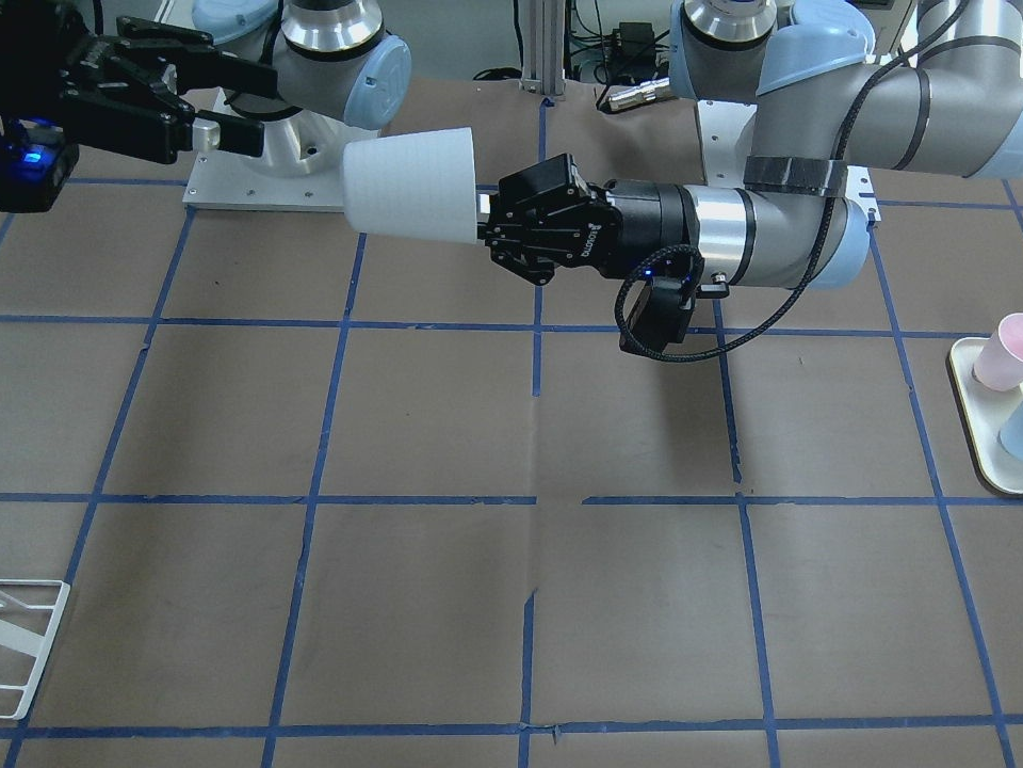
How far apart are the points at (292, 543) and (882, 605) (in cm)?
64.9
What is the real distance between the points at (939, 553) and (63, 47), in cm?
89.7
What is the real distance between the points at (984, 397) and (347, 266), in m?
0.849
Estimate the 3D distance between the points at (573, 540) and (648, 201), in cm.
42.8
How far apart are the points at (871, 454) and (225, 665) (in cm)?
75.1
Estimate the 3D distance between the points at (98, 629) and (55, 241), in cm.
54.7
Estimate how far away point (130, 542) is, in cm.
80.5
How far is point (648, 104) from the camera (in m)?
1.177
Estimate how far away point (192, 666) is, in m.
0.747
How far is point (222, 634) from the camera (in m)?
0.766
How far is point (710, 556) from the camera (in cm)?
82.8
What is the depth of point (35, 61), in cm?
42.7
